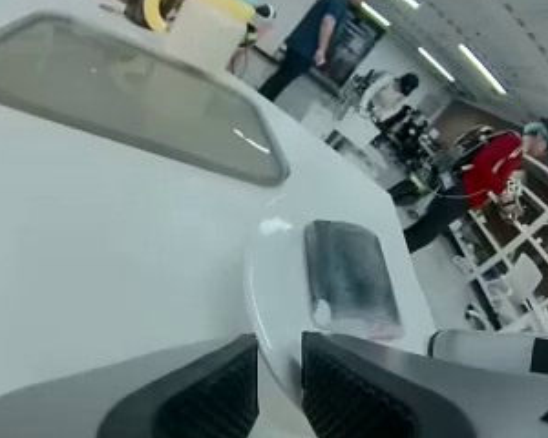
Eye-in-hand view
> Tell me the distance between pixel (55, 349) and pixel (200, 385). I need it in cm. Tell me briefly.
approx 8.7 centimetres
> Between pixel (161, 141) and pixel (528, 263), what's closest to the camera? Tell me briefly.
Pixel (161, 141) is in front.
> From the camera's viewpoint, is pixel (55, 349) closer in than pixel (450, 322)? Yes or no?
yes
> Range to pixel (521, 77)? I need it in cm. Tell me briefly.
About 312.0 centimetres from the camera.
